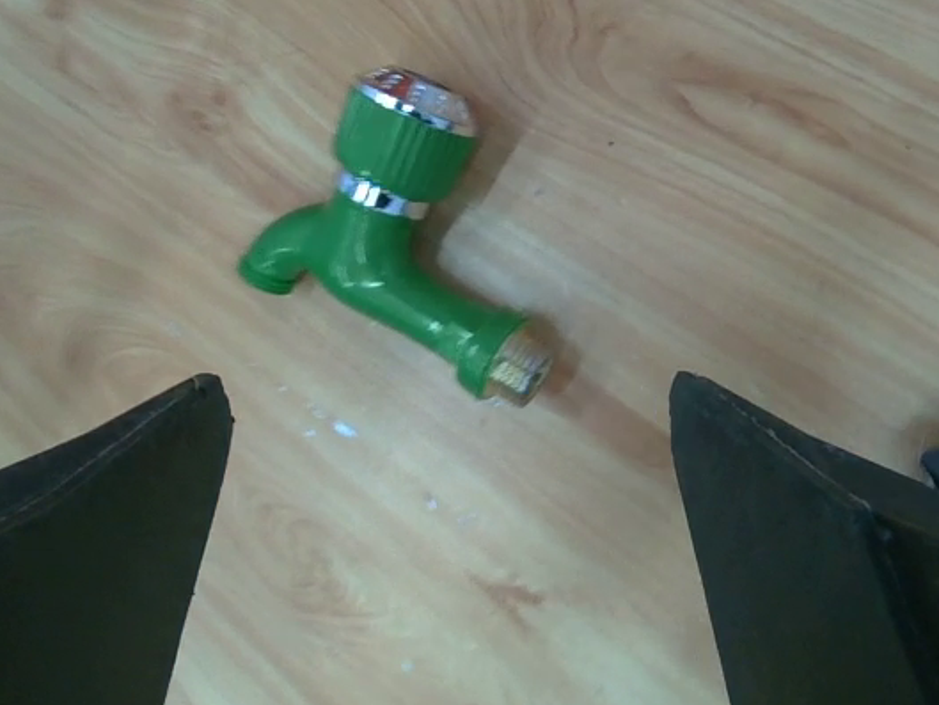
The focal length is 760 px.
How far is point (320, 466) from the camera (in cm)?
25.7
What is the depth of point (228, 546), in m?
0.27
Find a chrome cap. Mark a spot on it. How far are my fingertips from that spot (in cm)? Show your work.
Where the fingertips would meet: at (419, 397), depth ≈ 14.9 cm
Chrome cap: at (403, 91), depth ≈ 20.8 cm
Ahead = object depth - fingertip depth = 20.8 - 14.9 = 5.9 cm
Right of the fingertips ≈ -0.7 cm
Down from the fingertips ≈ -7.6 cm
Total distance = √(ahead² + right² + down²) = √(5.9² + (-0.7)² + (-7.6)²) = 9.6 cm
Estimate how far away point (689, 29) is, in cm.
21.4
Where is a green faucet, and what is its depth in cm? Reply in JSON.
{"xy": [403, 144], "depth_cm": 20.8}
